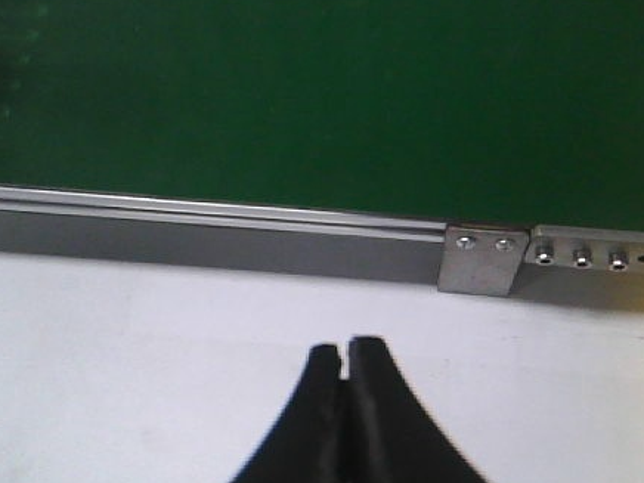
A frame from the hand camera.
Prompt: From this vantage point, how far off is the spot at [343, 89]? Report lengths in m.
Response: 0.320 metres

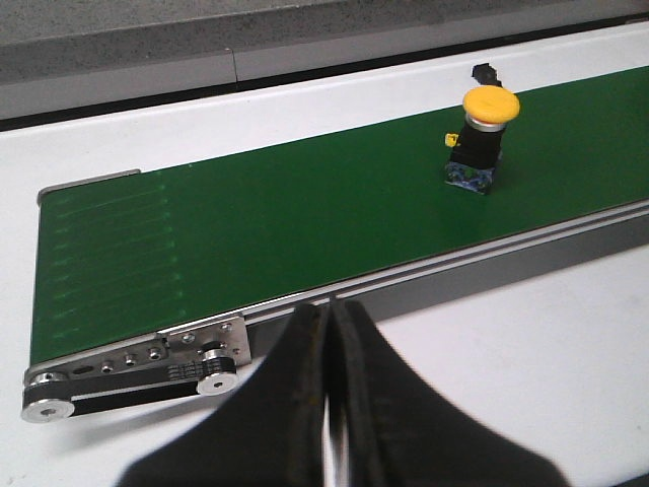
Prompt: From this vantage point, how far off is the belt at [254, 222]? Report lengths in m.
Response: 0.371 metres

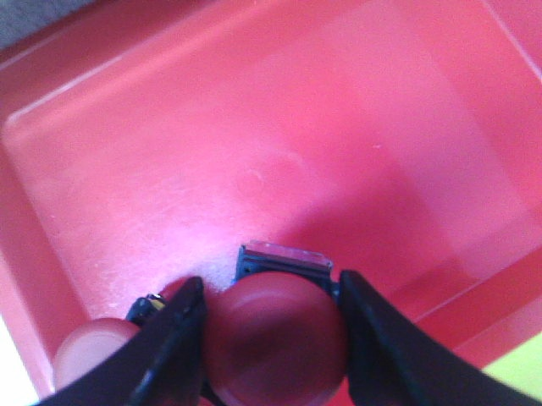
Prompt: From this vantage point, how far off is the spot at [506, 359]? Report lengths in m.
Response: 0.220 metres

